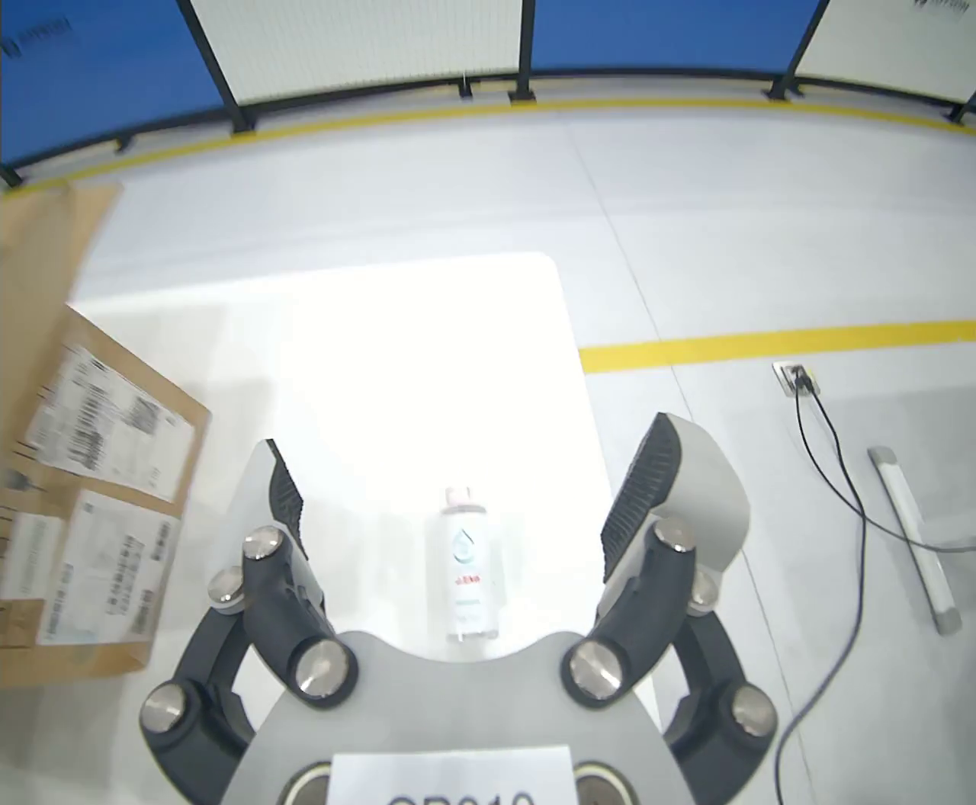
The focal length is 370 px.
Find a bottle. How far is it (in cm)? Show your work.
Pixel: (473, 610)
Opposite edges: (446, 564), (491, 562)
Size in pixels = √((491 - 446)² + (564 - 562)²) = 45 px
Actual size ≈ 3.2 cm
Depth = focal length × actual size / size in pixels = 370 × 3.2 / 45 = 26.3 cm
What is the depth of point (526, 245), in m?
1.40
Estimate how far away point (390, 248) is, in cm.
139.8
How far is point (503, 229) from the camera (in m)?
1.45
